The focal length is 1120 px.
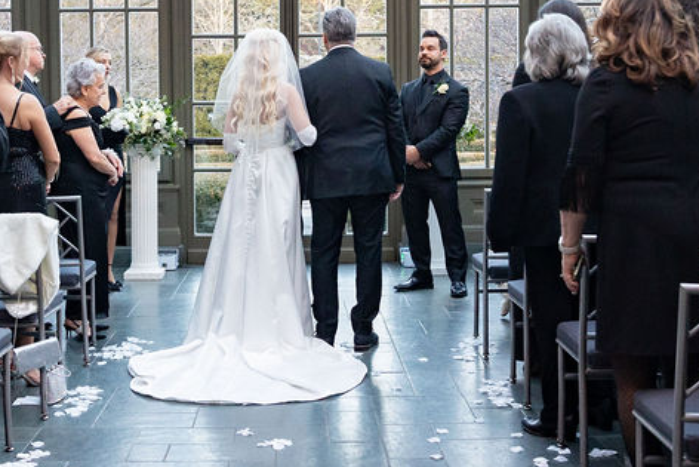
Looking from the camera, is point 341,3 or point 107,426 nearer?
point 107,426

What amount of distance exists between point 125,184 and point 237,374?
3.40 meters

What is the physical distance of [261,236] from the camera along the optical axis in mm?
5430

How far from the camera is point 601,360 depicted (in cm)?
387

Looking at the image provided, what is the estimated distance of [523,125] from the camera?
433 centimetres

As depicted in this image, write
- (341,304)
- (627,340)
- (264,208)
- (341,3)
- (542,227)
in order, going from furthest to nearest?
(341,3)
(341,304)
(264,208)
(542,227)
(627,340)

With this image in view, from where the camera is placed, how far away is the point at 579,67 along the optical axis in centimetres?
439

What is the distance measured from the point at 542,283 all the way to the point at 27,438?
2139mm

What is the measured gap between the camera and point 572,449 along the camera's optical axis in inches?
172

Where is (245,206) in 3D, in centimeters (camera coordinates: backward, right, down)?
(-544, -51, -13)

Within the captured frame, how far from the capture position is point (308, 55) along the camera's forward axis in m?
9.15

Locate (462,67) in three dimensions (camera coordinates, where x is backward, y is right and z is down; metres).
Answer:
(-9.14, 0.92, -1.36)

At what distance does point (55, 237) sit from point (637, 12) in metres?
2.43

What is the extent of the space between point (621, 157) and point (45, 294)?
2.39m

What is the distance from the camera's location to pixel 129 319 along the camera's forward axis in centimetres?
682

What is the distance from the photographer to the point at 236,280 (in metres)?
5.43

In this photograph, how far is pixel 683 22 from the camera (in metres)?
3.36

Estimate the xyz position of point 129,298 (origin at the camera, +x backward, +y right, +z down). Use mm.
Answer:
(-7541, -1489, 440)

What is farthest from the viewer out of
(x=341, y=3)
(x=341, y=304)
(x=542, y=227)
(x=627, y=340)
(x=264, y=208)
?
(x=341, y=3)

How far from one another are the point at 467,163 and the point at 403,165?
335 cm

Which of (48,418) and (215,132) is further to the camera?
(215,132)

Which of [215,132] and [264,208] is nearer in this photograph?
[264,208]

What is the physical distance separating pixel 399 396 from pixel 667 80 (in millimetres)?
2218
